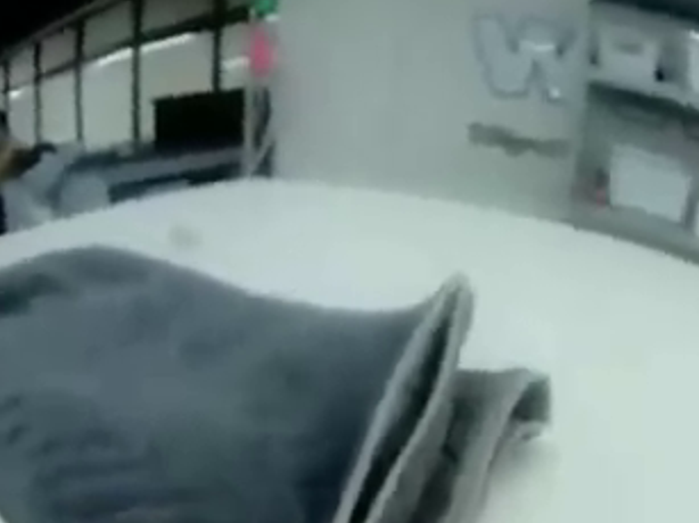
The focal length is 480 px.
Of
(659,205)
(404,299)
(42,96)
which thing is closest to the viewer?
(404,299)

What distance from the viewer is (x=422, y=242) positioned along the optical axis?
56.4cm

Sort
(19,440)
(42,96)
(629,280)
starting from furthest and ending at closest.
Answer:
(42,96) > (629,280) > (19,440)

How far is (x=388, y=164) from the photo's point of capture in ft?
8.801

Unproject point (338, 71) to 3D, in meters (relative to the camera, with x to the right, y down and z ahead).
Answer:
(-0.046, -1.093, 2.606)

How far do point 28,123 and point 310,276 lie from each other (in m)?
6.218

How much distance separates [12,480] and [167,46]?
4515mm

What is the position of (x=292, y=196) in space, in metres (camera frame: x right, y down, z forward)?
(-0.098, -0.117, 0.855)

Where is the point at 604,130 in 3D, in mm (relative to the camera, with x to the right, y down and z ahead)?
(1280, -739, 2177)

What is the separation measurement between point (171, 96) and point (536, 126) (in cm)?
287.3

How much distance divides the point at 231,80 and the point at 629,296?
3.785 metres

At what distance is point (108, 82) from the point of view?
4.259 metres

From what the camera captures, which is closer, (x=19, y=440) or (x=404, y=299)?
(x=19, y=440)

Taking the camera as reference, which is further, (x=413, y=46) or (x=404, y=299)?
(x=413, y=46)

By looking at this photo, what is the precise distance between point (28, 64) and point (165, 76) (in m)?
2.524

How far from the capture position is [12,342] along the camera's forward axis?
22.1 centimetres

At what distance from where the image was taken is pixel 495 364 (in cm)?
27.7

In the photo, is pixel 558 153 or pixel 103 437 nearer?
pixel 103 437

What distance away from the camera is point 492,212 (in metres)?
0.854

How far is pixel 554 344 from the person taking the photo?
31.3 centimetres

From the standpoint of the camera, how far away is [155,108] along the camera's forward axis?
151.00 inches

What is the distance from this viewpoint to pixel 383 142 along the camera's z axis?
2.657m

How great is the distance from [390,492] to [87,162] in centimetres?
250.5
